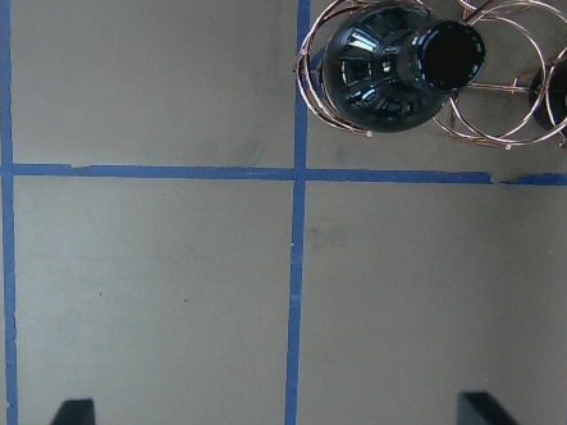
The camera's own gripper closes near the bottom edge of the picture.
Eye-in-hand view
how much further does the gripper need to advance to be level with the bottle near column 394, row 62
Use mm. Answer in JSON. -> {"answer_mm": 127}
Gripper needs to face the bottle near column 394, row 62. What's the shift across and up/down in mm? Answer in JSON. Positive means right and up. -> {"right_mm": 65, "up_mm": 104}
